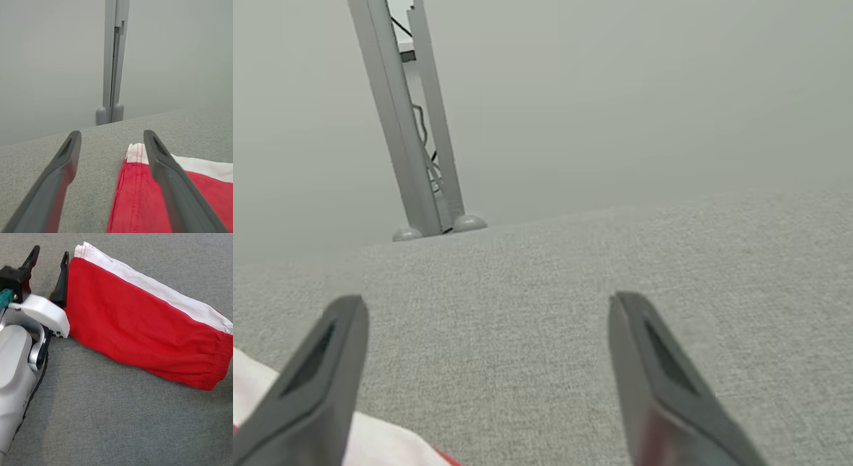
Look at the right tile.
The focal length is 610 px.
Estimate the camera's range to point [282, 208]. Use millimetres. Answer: 660
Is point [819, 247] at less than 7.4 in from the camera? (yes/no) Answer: no
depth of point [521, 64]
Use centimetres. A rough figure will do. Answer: 63
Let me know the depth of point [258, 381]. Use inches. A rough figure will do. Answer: 9
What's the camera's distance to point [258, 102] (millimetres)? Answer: 608
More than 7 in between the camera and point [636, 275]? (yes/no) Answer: yes
